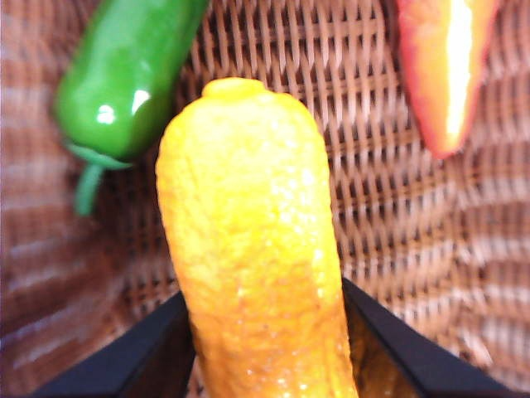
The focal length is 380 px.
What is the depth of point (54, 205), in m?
0.115
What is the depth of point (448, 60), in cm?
12.3
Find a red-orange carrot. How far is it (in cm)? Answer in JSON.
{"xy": [444, 66], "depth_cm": 12.4}
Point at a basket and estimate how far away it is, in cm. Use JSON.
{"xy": [373, 207], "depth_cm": 14.7}
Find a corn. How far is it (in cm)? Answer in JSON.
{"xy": [248, 232], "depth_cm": 8.6}
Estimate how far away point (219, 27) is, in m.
0.138
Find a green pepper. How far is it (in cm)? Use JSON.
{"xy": [125, 75], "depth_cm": 11.0}
